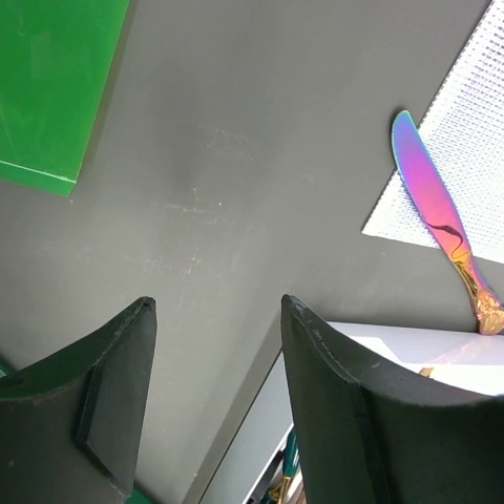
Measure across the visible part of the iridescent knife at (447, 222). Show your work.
Real span ≈ 1.8 cm
Opposite edges: (431, 231), (459, 217)
Span in the image = √((459 − 431)² + (231 − 217)²) = 31 px
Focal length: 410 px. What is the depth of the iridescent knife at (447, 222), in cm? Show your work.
Depth = focal length × real span ÷ span in the image = 410 × 1.8 ÷ 31 = 23.8 cm
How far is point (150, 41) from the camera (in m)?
0.147
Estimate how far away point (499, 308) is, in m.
0.299
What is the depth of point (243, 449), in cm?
28.2
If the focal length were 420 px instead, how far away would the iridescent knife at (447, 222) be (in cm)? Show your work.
Depth = focal length × real span ÷ span in the image = 420 × 1.8 ÷ 31 = 24.4 cm
